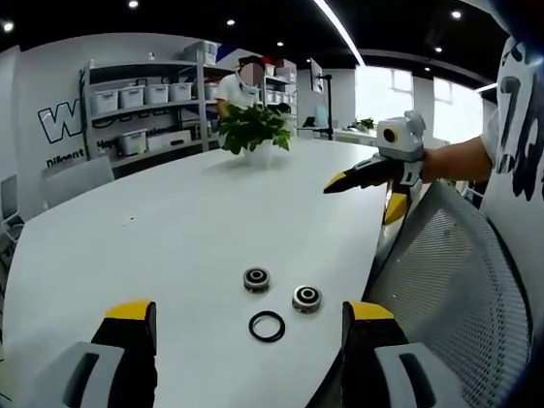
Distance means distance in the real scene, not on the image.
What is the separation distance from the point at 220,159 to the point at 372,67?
5.303 metres

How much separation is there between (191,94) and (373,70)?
4.586 m

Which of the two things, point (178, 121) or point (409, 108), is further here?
point (409, 108)

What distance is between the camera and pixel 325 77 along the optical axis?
6.021 feet

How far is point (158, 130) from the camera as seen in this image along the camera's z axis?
8.044 feet

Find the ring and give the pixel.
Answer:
(267, 327)

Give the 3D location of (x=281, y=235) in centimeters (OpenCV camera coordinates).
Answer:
(2.1, 6.8, 43.4)

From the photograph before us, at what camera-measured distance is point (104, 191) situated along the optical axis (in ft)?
2.389

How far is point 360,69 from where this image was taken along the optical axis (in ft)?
13.820

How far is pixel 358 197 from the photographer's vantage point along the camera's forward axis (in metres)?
0.623

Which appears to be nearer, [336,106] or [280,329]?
[280,329]

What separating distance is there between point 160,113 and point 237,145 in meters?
2.277

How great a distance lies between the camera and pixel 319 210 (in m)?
0.539

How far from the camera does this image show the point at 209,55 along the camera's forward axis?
2216 mm

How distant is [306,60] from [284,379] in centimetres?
595.4

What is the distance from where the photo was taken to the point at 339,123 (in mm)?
5047

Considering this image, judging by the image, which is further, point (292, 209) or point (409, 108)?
point (409, 108)

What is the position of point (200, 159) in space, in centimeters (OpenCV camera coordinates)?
(-42.7, -27.1, 116.1)
